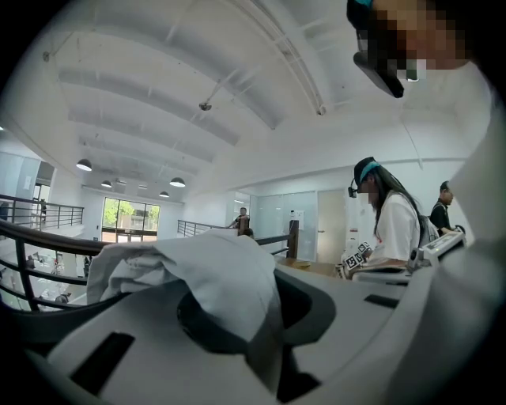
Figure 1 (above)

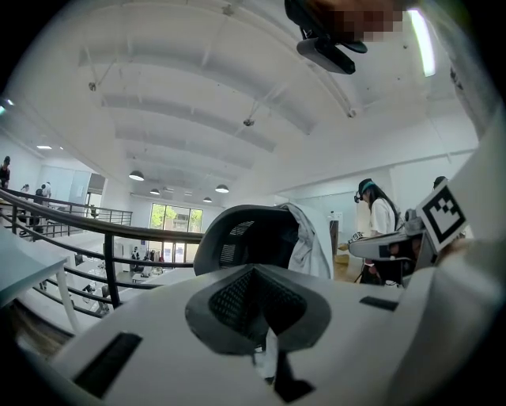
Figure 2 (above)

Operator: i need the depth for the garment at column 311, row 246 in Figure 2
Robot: ~17 cm
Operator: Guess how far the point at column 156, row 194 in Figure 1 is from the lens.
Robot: ~512 cm
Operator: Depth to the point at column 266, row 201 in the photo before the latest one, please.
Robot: ~493 cm
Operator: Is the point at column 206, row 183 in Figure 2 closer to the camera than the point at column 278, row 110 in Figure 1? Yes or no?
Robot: No
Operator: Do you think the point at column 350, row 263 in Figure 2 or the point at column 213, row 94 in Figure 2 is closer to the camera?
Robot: The point at column 350, row 263 in Figure 2
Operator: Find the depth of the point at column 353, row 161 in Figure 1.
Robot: ~156 cm
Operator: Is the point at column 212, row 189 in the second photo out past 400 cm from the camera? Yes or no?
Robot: Yes
